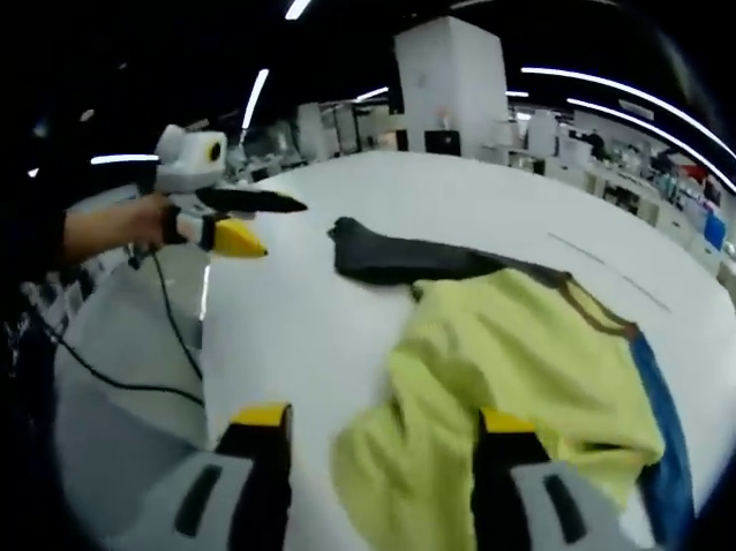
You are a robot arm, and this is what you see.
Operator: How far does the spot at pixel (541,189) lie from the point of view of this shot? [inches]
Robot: 24.3 in.
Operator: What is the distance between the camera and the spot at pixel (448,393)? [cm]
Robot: 15.2 cm.
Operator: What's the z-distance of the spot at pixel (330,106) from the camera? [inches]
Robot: 196.8 in.
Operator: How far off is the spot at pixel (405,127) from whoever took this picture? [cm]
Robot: 286.9 cm.
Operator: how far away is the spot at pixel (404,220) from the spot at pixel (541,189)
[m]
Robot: 0.556 m.
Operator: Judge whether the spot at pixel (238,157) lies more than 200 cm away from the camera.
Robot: Yes.
